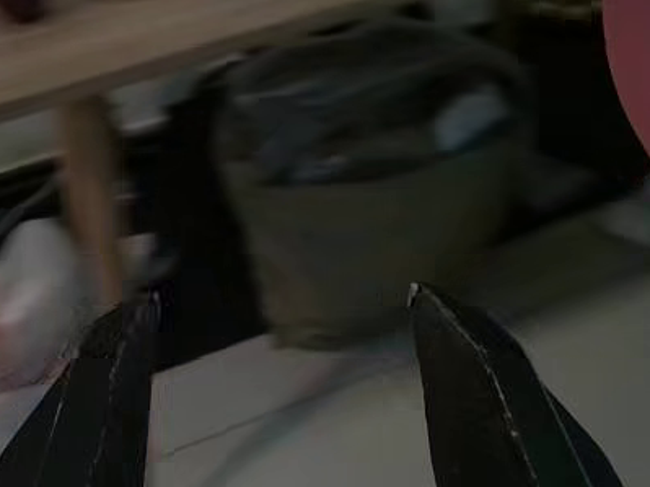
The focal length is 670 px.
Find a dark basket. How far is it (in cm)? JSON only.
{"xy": [382, 196], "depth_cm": 93.4}
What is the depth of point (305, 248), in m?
1.03
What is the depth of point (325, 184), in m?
0.95
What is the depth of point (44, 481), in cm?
7.0
